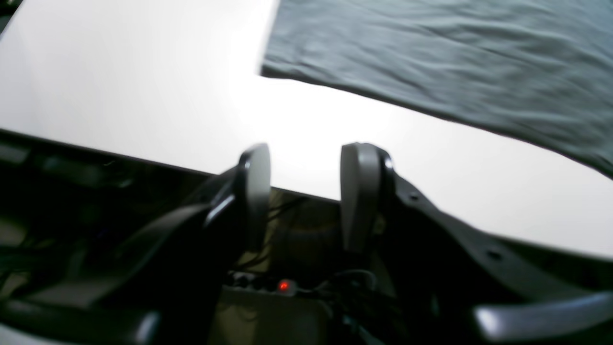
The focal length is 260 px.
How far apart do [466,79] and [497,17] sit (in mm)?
108

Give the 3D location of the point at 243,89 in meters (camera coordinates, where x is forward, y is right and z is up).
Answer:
(0.227, -0.060, 0.074)

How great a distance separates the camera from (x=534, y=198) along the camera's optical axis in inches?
9.27

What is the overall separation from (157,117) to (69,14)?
0.13 metres

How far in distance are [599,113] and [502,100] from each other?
122mm

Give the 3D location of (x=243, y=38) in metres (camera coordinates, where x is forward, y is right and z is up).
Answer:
(0.240, -0.064, 0.127)

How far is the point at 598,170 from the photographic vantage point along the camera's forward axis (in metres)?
0.25

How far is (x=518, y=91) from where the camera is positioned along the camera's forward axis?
265 mm

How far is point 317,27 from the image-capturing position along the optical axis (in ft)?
0.83

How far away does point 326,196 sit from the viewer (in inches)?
8.34

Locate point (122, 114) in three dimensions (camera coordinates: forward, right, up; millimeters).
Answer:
(209, -153, 49)

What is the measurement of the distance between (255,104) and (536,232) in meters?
0.27

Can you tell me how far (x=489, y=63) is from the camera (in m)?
0.27

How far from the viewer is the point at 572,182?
0.804ft

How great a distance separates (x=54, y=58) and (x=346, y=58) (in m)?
0.25

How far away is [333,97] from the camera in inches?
9.28

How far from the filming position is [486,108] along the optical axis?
25.2cm

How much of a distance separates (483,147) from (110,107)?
0.33 meters
